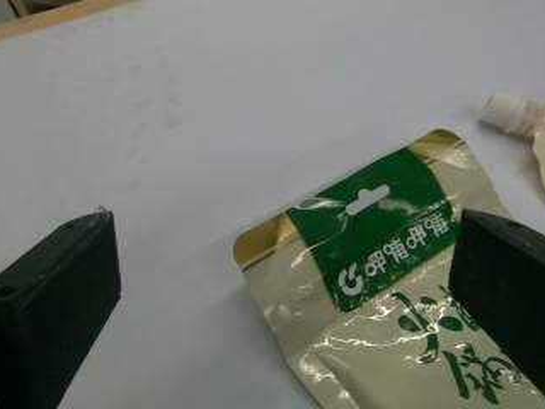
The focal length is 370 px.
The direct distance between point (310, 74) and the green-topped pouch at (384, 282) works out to 16.4 cm.
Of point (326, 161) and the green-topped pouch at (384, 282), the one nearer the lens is the green-topped pouch at (384, 282).
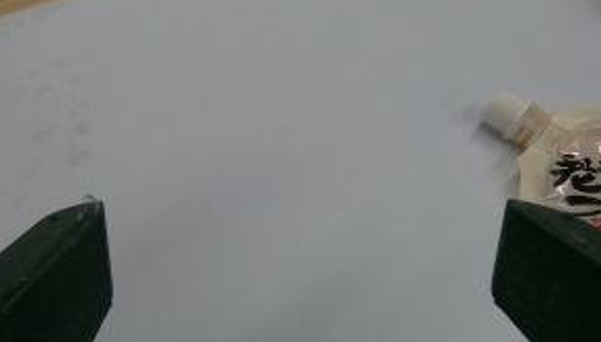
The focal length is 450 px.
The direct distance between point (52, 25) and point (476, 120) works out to 28.7 cm.
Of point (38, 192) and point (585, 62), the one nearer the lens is point (38, 192).
